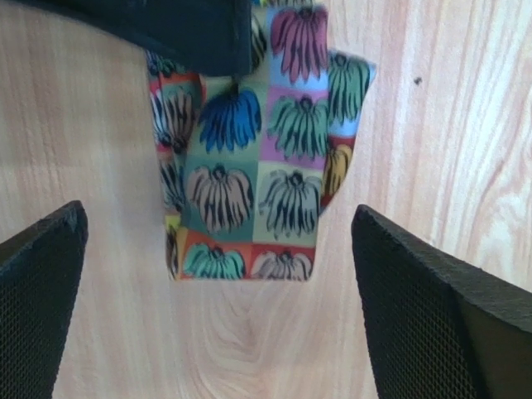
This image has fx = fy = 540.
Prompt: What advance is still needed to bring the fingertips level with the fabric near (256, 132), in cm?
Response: That'd be 1.0 cm.

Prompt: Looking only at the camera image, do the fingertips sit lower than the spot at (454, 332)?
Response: No.

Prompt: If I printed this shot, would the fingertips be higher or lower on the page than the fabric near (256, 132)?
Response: The fingertips are lower in the shot.

